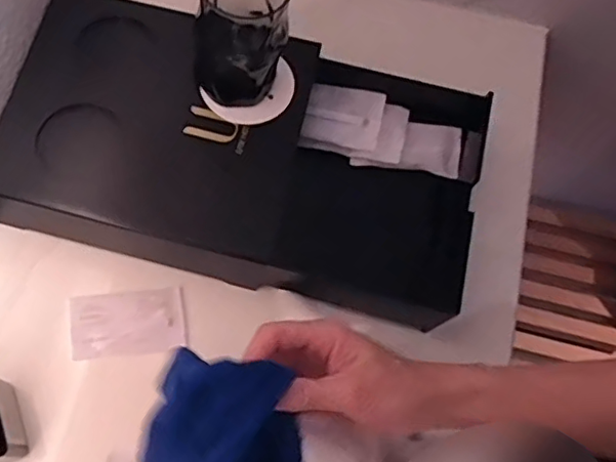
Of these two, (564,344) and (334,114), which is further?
(564,344)

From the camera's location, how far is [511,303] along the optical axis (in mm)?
561

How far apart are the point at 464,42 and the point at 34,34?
0.450m

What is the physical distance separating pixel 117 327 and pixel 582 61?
611 mm

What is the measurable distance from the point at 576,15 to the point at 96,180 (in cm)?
53.7

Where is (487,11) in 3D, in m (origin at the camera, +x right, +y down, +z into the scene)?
(0.180, -0.231, 0.703)

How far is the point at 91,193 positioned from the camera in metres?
0.466

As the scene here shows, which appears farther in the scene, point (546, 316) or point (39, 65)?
point (546, 316)

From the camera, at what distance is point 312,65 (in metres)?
0.571

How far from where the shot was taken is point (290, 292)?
523 millimetres

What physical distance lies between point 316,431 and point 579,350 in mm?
675

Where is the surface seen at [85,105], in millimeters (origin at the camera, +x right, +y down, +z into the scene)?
(-202, -113, 497)

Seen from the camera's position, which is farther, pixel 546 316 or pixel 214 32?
pixel 546 316

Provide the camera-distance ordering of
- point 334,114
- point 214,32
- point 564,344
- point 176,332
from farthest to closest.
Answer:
point 564,344
point 334,114
point 176,332
point 214,32

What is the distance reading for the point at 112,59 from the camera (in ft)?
1.676

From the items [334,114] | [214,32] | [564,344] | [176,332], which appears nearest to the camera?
[214,32]

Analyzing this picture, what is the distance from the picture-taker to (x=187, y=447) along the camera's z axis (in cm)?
31.9

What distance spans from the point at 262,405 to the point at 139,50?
13.88 inches

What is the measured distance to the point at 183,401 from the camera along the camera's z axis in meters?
0.314

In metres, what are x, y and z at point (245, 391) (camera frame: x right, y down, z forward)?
(-0.038, 0.094, 0.325)

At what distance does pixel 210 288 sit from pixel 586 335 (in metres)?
0.658

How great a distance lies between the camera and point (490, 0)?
2.279 ft

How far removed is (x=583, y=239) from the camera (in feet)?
3.422
